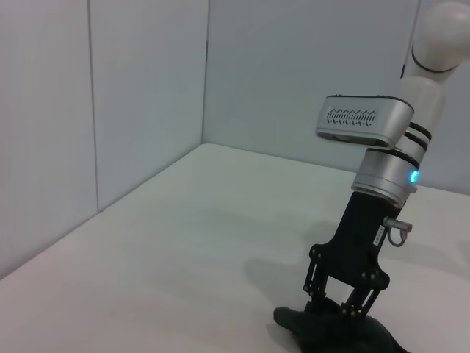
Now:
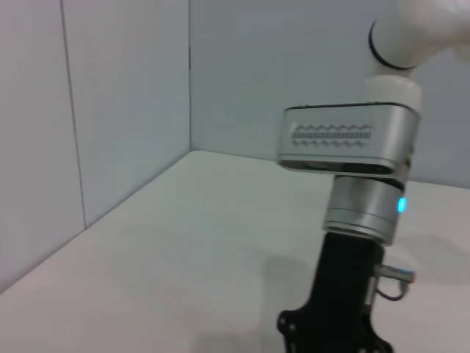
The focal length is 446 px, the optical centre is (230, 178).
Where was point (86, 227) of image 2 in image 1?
[98, 211]
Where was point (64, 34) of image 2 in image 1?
[88, 23]
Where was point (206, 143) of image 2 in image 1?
[218, 137]
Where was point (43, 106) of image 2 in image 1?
[65, 91]
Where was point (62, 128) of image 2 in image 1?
[82, 114]
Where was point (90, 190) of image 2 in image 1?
[104, 176]
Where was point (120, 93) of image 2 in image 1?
[138, 83]
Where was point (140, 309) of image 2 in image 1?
[148, 292]
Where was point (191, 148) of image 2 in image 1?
[202, 141]
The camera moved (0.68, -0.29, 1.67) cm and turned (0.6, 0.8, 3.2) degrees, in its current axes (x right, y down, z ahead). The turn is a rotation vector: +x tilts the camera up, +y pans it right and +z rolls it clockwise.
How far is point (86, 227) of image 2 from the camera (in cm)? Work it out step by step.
Match in image 1: (98, 211)
Lens distortion: small
Without the rotation = (98, 211) rotated by (-0.6, -0.8, -3.2) degrees = (93, 223)
Parallax in x = 93 − 86 = 7 px, too small to triangulate
Estimated depth ≈ 67.4 cm
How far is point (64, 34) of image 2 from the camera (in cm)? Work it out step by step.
Match in image 1: (88, 23)
Lens distortion: small
Without the rotation = (88, 23) rotated by (-0.6, -0.8, -3.2) degrees = (73, 36)
Parallax in x = 73 − 64 = 9 px, too small to triangulate
Estimated depth ≈ 56.1 cm
